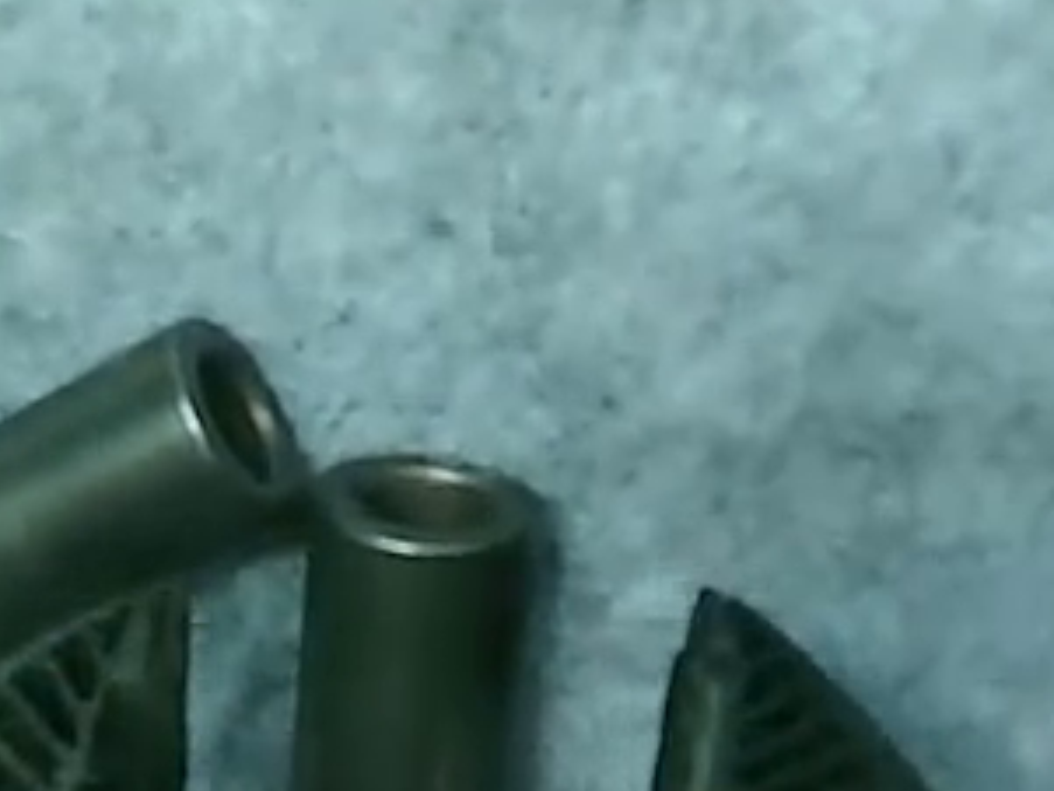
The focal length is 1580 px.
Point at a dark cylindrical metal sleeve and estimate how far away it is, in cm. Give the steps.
Pixel: (152, 467)
Edge pixels: (16, 415), (110, 603)
Apparent size = sqrt((110 - 16)**2 + (603 - 415)**2) = 210 px
Actual size ~ 1.6 cm
Depth = focal length * actual size / apparent size = 1580 * 1.6 / 210 = 12.0 cm
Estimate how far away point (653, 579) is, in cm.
12.6
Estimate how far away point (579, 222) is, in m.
0.12
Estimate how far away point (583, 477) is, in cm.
12.5
